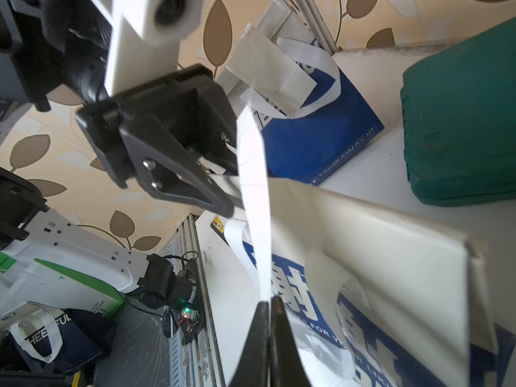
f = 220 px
Should the end effector go left or right so it's aligned with the dark green case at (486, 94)?
Answer: right
Could you estimate how far the dark green case is from the camera? Give it in cm.
Answer: 26.4
up or down, gripper frame, gripper line to the dark green case, how far
Give it in cm. Use signs: + is down.
Answer: -6.7
